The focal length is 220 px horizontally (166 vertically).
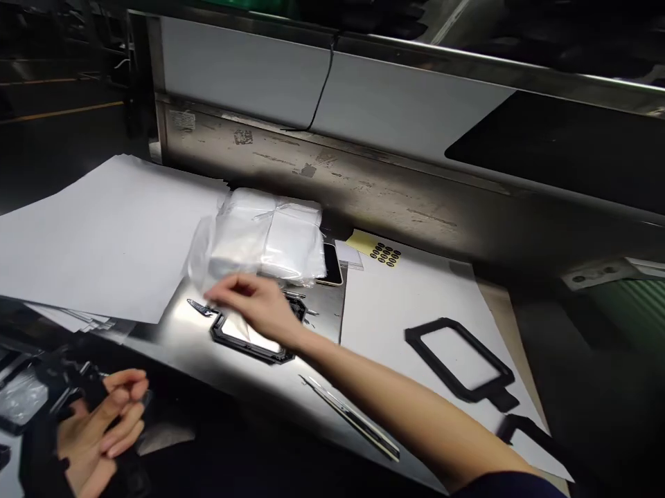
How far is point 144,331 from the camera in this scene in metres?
0.266

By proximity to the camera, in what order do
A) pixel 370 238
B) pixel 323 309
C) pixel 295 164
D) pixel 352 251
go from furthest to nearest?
pixel 370 238
pixel 352 251
pixel 295 164
pixel 323 309

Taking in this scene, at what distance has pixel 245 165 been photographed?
53.5cm

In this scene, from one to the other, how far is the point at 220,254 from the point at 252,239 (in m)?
0.077

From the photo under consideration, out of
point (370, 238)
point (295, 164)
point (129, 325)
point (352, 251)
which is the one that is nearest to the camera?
point (129, 325)

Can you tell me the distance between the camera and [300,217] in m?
0.504

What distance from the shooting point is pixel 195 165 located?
526 millimetres

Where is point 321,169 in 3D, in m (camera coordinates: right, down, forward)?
(-0.024, -0.246, 0.550)

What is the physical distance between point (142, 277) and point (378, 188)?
56.3 centimetres

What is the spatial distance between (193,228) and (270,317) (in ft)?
1.091

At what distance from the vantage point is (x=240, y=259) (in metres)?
0.371

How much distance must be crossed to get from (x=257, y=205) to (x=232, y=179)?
19.8 cm

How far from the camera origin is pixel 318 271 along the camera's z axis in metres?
0.459

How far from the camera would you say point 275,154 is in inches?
20.26

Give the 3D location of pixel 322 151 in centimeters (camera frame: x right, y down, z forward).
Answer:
(-2.0, -28.3, 51.5)

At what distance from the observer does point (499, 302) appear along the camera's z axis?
74.7 centimetres

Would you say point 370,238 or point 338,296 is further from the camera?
point 370,238

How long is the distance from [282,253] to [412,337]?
313 millimetres

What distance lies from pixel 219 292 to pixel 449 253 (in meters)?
0.693

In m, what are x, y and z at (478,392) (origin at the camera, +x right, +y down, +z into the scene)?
(0.210, 0.308, 0.502)

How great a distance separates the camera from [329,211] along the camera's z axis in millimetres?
665

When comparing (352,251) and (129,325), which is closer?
(129,325)

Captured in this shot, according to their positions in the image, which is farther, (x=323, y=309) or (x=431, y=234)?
(x=431, y=234)
